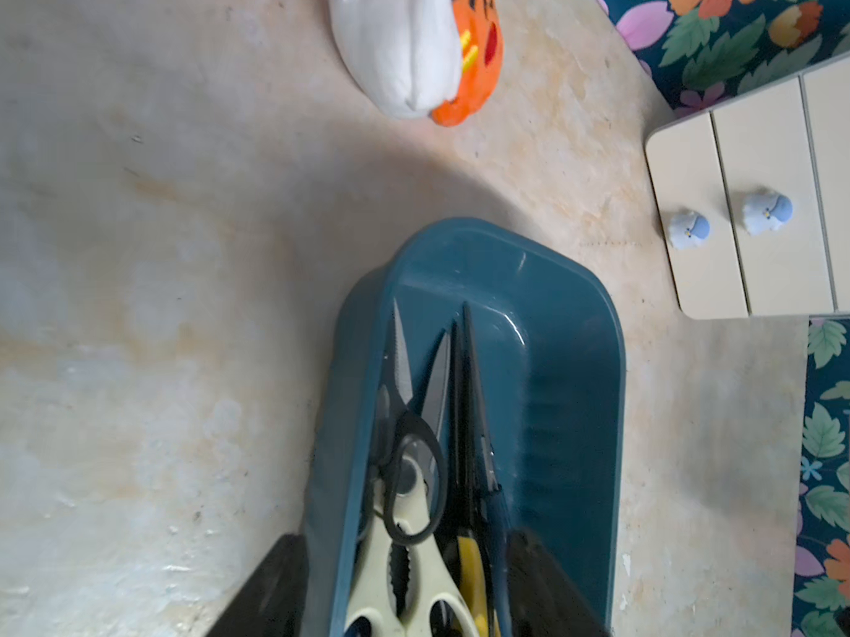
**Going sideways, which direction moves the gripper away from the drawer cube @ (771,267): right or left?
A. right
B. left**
B

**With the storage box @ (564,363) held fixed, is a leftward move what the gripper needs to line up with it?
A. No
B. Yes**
A

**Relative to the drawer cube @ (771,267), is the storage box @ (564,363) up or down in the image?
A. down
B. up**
A

